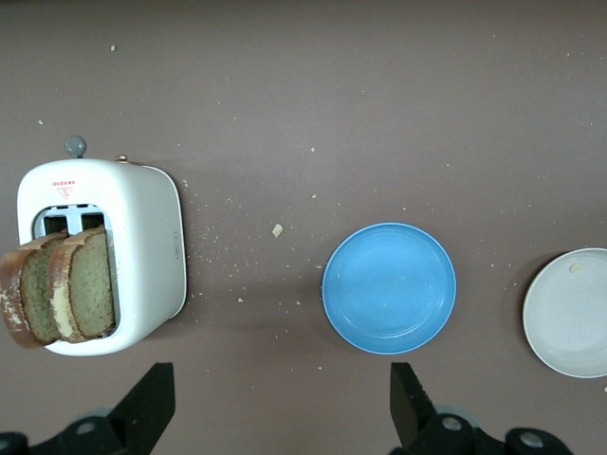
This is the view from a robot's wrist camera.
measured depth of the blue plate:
22.0 inches
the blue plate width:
7.7 inches
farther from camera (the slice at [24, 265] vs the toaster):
the toaster
